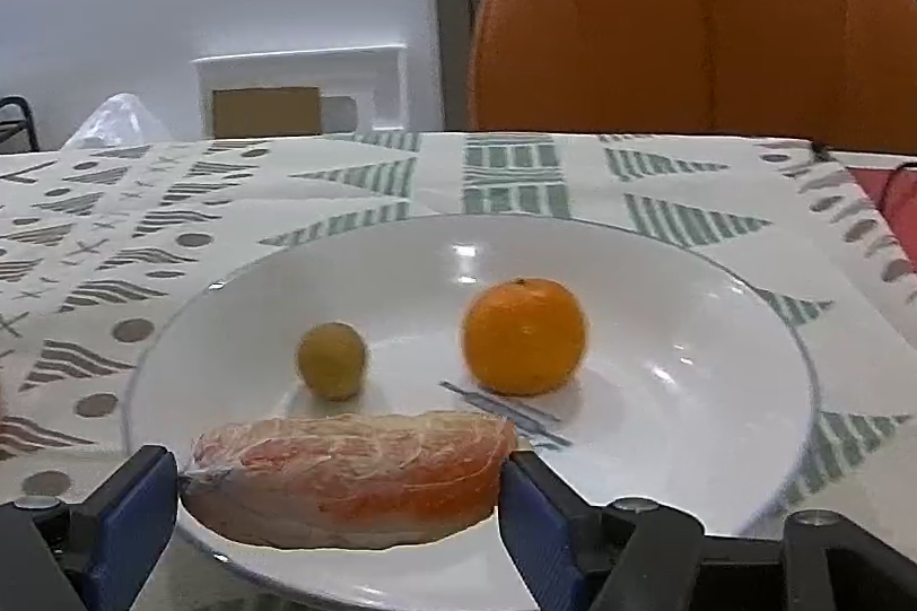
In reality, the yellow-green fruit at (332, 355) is 1 in wide.
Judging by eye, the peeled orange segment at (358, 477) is 5 in from the camera.
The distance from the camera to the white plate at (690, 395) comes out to 10 in.
